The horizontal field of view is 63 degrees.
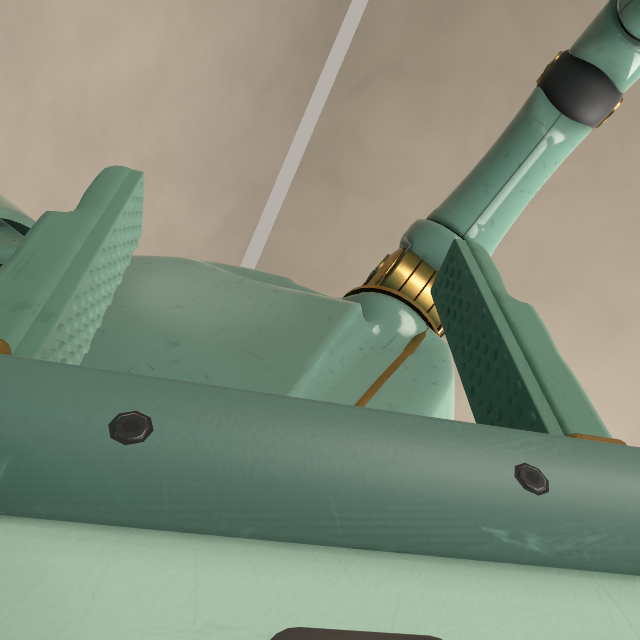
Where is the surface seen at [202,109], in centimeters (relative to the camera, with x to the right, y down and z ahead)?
(-39.7, -71.2, 174.7)

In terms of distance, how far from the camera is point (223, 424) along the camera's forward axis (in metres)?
0.062

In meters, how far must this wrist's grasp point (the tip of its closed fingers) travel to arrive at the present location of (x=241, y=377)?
0.302

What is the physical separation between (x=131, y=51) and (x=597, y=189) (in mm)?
1797

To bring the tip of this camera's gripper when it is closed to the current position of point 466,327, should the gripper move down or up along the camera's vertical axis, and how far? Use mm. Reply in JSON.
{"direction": "down", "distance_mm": 26}

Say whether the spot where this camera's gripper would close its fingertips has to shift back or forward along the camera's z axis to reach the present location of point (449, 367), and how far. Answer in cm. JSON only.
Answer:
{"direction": "forward", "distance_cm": 34.4}

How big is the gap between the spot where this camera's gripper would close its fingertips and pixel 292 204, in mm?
2435

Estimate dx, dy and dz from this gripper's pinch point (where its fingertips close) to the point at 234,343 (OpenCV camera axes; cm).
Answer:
(-7.2, 4.6, 32.2)

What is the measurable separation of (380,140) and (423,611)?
2.516m

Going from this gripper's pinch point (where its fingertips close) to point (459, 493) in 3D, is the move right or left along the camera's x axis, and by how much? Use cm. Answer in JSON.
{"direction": "right", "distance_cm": 2.3}

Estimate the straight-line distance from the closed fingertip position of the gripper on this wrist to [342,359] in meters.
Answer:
0.325

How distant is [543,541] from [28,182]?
4.901 ft

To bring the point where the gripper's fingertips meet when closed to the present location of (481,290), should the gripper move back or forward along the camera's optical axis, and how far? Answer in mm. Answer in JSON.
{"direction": "back", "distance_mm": 20}

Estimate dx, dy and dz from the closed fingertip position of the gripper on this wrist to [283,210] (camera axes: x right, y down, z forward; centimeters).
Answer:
(-17.3, -51.3, 238.4)

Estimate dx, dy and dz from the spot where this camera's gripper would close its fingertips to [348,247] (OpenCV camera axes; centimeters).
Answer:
(13.9, -31.6, 227.2)

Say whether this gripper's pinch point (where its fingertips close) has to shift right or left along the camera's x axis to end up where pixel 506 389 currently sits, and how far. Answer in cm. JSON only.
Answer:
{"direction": "right", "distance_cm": 4.6}

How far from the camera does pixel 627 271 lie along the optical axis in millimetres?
2057

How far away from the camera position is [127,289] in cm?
53.8

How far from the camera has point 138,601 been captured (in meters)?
0.044

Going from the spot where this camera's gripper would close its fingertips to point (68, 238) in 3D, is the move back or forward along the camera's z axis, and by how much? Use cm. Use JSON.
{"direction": "back", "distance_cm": 4.7}
